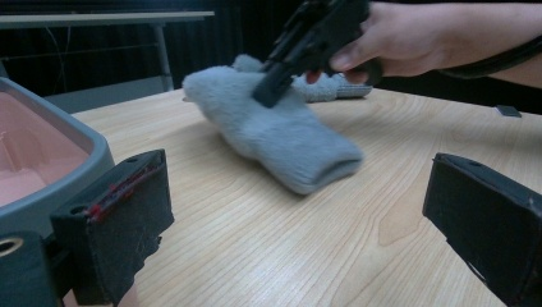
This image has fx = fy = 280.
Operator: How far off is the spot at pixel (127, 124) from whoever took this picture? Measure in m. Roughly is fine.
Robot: 0.39 m from the camera.
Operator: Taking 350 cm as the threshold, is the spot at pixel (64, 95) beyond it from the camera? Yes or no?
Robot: No
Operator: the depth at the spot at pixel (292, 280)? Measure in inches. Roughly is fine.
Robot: That's 6 in.
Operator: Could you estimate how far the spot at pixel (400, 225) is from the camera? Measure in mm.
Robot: Estimated at 191 mm.
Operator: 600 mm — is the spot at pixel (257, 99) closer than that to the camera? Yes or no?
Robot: Yes
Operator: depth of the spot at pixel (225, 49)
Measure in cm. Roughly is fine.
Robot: The camera is 182 cm from the spot at pixel (225, 49).
